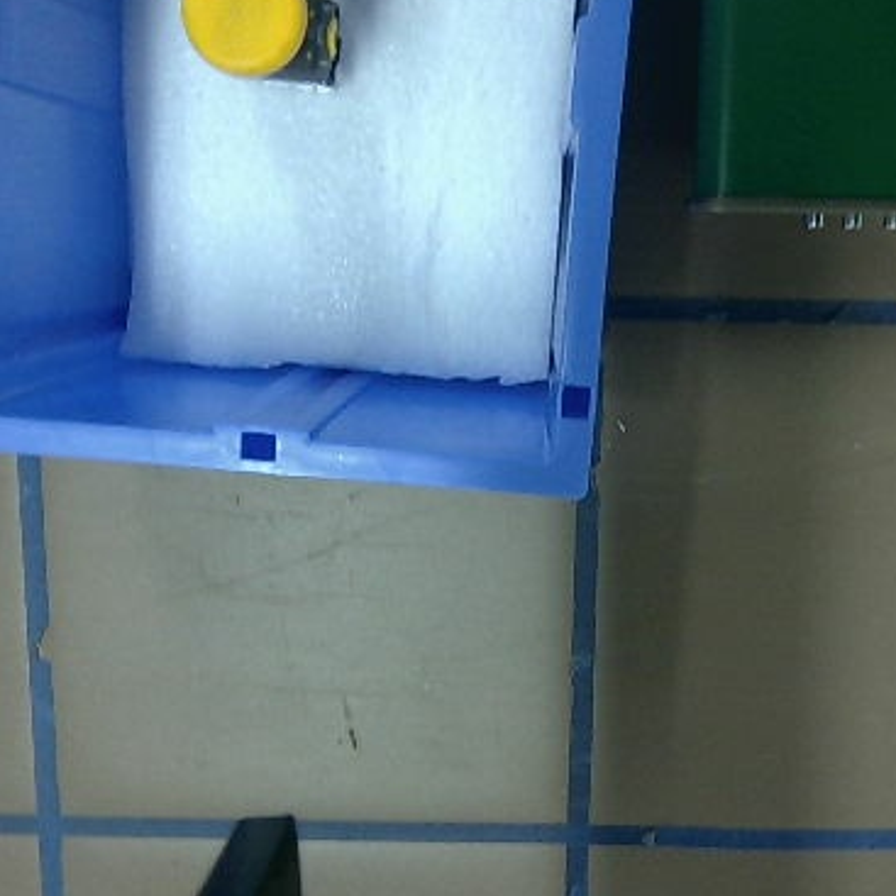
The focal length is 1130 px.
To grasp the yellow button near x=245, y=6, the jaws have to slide left.
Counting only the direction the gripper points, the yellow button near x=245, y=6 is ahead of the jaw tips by 212mm.
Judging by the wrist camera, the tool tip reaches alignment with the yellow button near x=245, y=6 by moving up.
